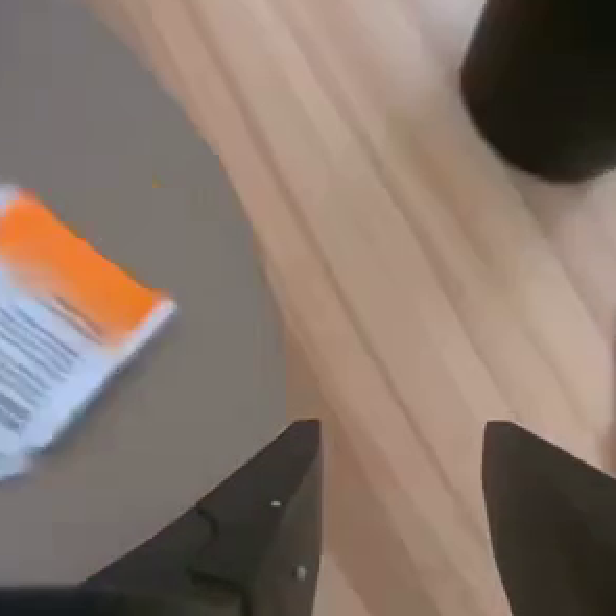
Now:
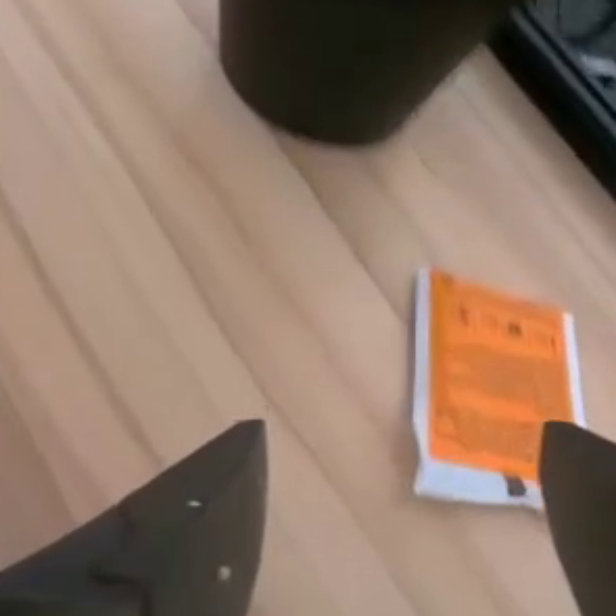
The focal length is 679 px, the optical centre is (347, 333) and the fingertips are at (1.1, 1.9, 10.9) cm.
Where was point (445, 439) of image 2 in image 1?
out of view
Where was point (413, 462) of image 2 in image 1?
out of view
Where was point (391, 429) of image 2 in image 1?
[606, 442]
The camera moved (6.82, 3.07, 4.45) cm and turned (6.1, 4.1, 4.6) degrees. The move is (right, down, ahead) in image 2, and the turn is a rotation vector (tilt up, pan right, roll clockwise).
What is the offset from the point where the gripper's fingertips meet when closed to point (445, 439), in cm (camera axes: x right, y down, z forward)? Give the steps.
Match in image 1: out of view, so can't triangulate
Depth ≈ 20.6 cm
Right of the camera = (x − centre x) × depth ÷ focal length = (445 − 347) × 20.6 ÷ 679 = 3.0 cm
Down from the camera = (y − centre y) × depth ÷ focal length = (439 − 333) × 20.6 ÷ 679 = 3.2 cm
From the fingertips = (right, down, depth) − fingertips = (3.0, 3.2, 20.6) − (1.1, 1.9, 10.9) = (1.9, 1.3, 9.7) cm
Between the fingers? no
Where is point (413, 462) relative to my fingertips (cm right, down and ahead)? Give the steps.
Match in image 1: out of view, so can't triangulate
Depth ≈ 20.4 cm
Right of the camera = (x − centre x) × depth ÷ focal length = (413 − 347) × 20.4 ÷ 679 = 2.0 cm
Down from the camera = (y − centre y) × depth ÷ focal length = (462 − 333) × 20.4 ÷ 679 = 3.9 cm
From the fingertips = (right, down, depth) − fingertips = (2.0, 3.9, 20.4) − (1.1, 1.9, 10.9) = (0.9, 2.0, 9.5) cm
Between the fingers? no
